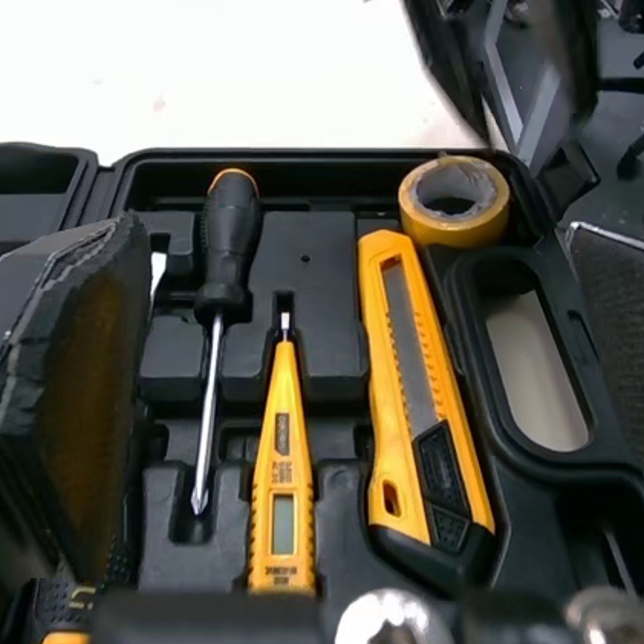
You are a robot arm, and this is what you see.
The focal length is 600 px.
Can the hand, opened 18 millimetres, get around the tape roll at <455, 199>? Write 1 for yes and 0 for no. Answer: 0
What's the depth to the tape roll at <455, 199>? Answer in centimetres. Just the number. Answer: 26.2
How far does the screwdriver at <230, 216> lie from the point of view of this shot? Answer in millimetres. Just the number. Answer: 248
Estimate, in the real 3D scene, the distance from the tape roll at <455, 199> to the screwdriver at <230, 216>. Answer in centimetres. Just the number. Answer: 9.7
